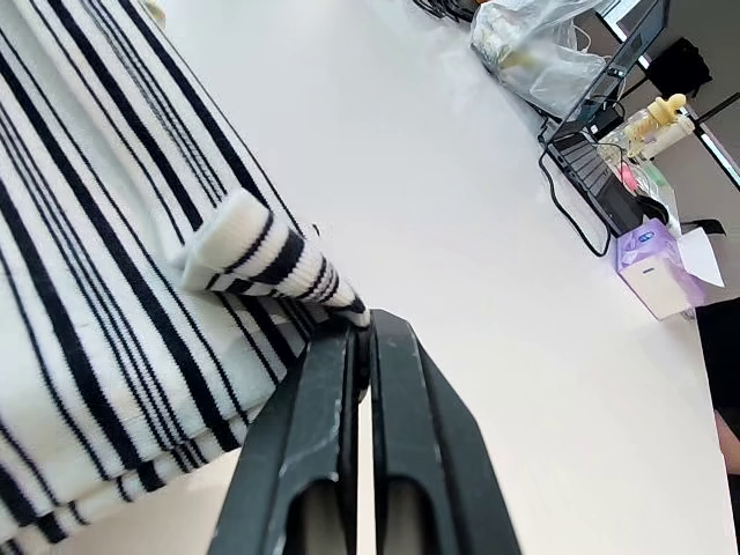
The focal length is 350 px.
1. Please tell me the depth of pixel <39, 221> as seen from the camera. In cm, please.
Roughly 8.0 centimeters.
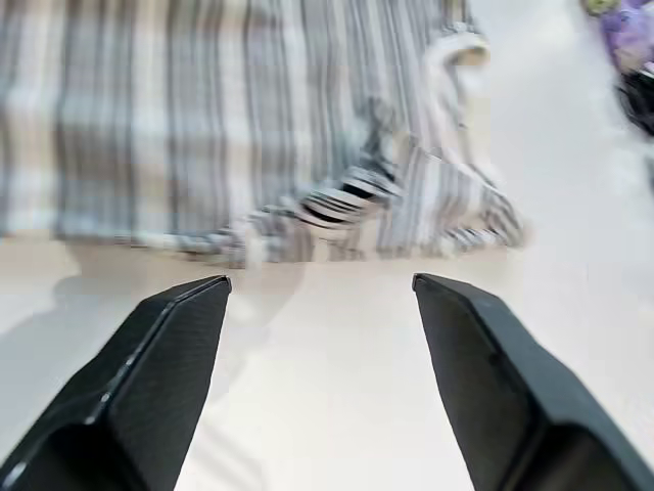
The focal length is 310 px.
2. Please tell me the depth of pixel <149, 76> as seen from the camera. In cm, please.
Roughly 14.3 centimeters.
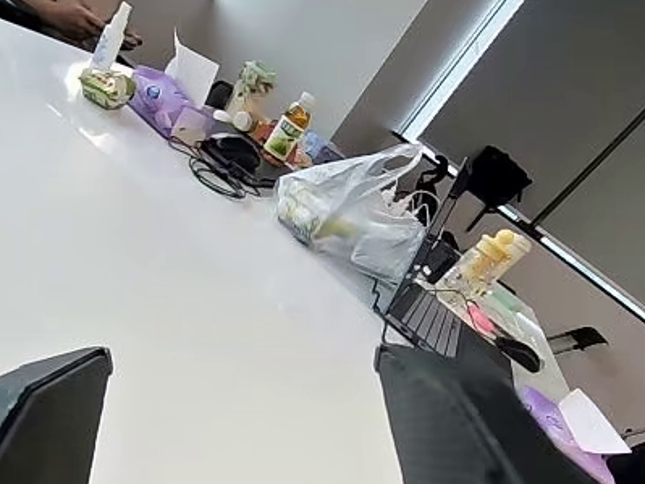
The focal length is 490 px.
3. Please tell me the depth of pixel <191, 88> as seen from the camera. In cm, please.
Roughly 79.4 centimeters.
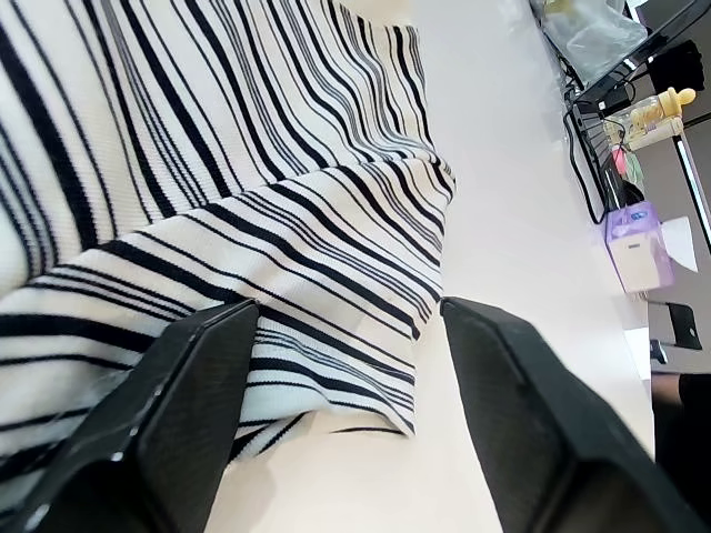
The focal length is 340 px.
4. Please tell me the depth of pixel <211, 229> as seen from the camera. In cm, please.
Roughly 9.5 centimeters.
